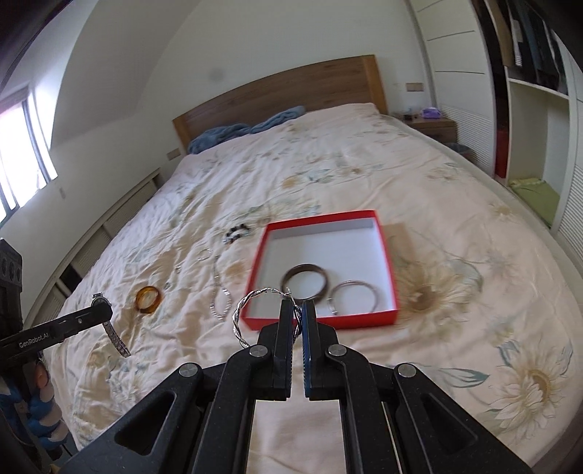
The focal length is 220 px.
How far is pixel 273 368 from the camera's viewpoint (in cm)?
7.3

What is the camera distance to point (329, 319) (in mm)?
261

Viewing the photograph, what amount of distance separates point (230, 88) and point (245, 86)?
14.7cm

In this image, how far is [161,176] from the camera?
207.8cm

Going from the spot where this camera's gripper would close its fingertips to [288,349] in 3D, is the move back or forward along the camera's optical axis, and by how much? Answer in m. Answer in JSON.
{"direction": "back", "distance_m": 0.048}

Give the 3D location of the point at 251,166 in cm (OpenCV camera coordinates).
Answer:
(-20.4, -37.1, 95.4)

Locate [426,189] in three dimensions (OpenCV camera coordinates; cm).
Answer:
(28.2, -12.9, 42.0)

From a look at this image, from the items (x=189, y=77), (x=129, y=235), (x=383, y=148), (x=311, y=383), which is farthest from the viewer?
(x=189, y=77)

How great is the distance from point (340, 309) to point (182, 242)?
471mm

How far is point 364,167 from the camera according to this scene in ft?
1.991

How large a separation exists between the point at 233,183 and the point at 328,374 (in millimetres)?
841

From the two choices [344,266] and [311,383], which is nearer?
[311,383]

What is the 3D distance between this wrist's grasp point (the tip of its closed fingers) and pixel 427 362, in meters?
0.189

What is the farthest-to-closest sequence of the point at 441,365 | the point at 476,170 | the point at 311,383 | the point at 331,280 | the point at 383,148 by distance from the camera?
the point at 383,148, the point at 476,170, the point at 331,280, the point at 441,365, the point at 311,383

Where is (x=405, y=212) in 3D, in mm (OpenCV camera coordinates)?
(209, -70, 397)

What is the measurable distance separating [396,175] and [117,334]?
77.5 centimetres

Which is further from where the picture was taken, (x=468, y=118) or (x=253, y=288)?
(x=468, y=118)

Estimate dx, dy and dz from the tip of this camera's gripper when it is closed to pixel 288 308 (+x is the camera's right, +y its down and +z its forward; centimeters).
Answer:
(-0.5, -0.7, -2.0)

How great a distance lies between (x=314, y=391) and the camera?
0.213 ft

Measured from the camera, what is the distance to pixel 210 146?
145.2 cm

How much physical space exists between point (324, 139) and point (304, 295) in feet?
3.037

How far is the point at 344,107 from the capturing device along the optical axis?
4.210 feet

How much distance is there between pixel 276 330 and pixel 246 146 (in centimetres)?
142.3

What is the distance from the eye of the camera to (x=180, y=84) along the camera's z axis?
1449 millimetres

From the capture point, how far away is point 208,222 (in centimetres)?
62.7

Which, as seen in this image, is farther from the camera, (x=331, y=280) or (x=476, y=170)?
(x=476, y=170)

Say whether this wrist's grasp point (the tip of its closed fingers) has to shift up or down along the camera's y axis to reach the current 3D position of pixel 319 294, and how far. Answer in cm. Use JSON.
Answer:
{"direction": "down", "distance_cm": 3.0}
